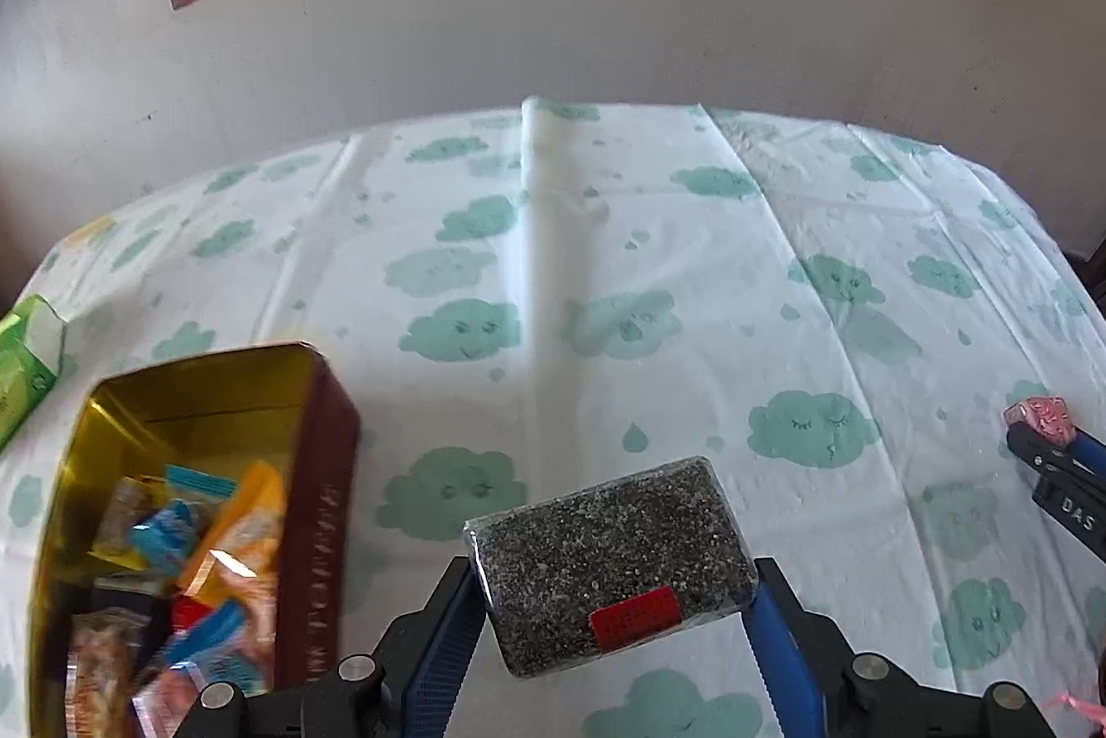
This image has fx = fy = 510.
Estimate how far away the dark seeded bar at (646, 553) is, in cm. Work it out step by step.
True span ≈ 5.5 cm
Edges: (487, 603), (737, 526)
Span in pixels = √((737 − 487)² + (603 − 526)²) = 262 px
Distance = focal length × true span ÷ span in pixels = 510 × 5.5 ÷ 262 = 10.7 cm
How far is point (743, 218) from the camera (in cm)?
31.6
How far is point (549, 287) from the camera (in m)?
0.263
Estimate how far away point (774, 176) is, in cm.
35.0
